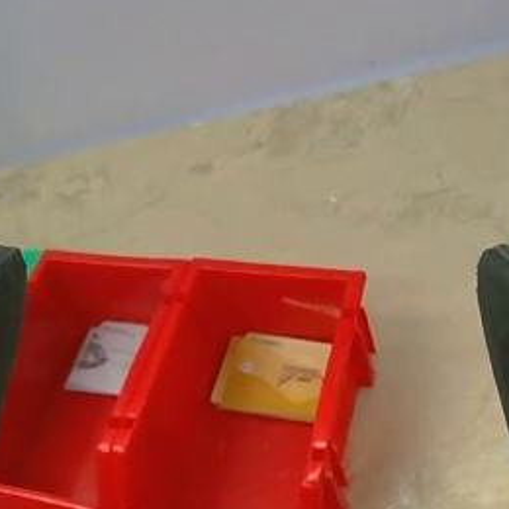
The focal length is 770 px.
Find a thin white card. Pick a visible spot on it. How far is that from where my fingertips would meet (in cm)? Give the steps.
Where the fingertips would meet: pixel (249, 262), depth ≈ 15.0 cm
Thin white card: pixel (110, 347), depth ≈ 57.2 cm
Forward = object depth − fingertip depth = 57.2 − 15.0 = 42.2 cm
Right of the fingertips ≈ -10.7 cm
Down from the fingertips ≈ 10.8 cm
Total distance = √(forward² + right² + down²) = √(42.2² + (-10.7)² + 10.8²) = 44.9 cm
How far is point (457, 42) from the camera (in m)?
0.727
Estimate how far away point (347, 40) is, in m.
0.721
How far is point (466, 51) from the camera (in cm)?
72.8
